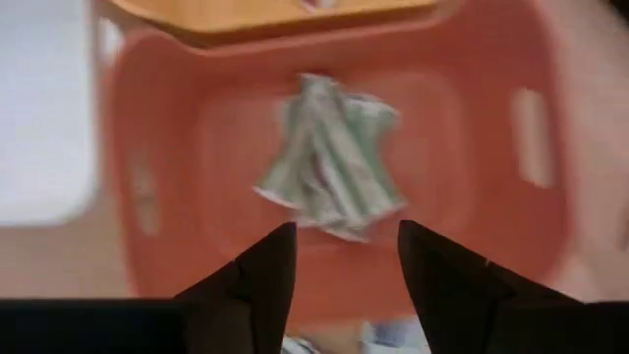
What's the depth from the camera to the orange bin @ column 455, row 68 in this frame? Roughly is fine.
198 mm
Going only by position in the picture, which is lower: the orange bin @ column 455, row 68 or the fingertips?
The fingertips
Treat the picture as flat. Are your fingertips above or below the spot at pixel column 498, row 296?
Above
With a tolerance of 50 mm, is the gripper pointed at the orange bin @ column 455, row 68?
Nope
